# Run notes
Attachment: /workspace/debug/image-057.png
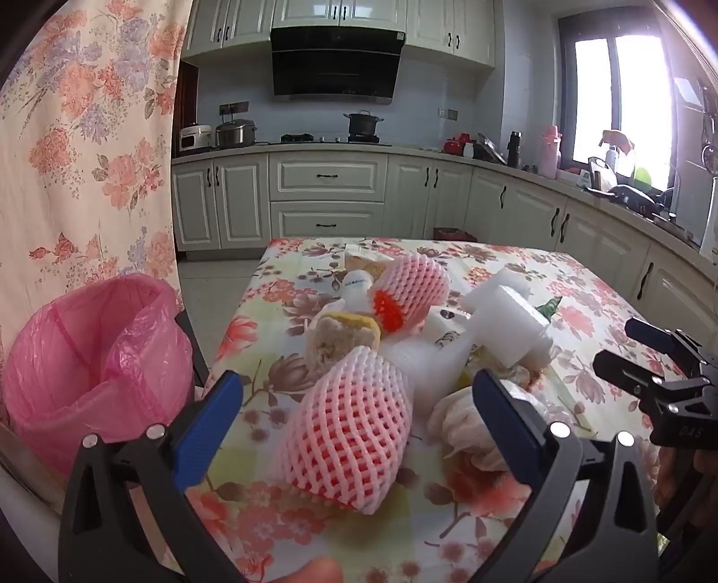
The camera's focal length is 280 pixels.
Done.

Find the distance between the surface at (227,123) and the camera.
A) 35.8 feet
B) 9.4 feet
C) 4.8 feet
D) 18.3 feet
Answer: C
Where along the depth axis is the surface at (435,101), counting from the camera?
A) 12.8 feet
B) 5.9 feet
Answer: B
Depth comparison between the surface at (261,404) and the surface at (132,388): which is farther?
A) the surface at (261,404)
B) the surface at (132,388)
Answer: A
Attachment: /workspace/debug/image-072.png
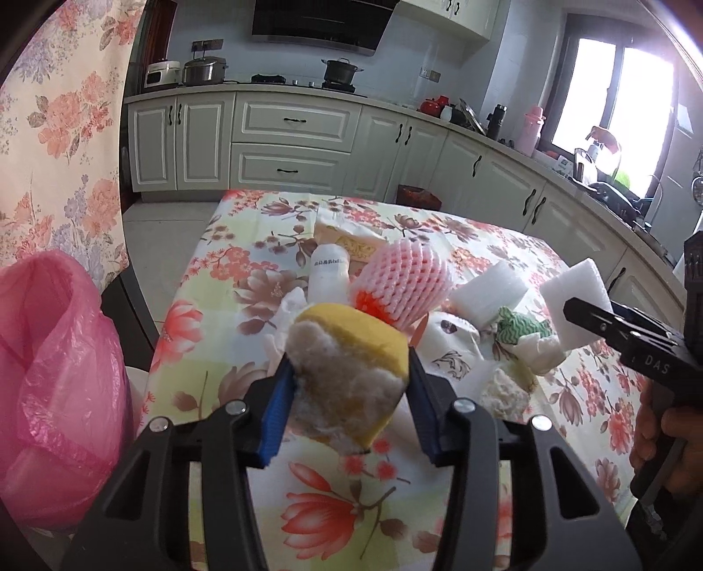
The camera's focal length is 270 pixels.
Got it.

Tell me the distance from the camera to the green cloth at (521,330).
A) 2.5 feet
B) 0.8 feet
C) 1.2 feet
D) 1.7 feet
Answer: B
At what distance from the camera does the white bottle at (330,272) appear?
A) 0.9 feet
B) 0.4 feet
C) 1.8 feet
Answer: A
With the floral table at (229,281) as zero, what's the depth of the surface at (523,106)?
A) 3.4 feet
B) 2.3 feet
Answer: A
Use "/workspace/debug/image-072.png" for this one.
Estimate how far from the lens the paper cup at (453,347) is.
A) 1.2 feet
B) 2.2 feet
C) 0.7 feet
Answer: C
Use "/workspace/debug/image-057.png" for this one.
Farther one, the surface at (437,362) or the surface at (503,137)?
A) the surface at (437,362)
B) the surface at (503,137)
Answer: B
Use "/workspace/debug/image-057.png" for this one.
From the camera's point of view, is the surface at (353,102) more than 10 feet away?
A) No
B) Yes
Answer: A
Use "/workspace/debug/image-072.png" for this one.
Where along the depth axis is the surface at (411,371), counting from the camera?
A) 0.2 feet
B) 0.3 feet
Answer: B
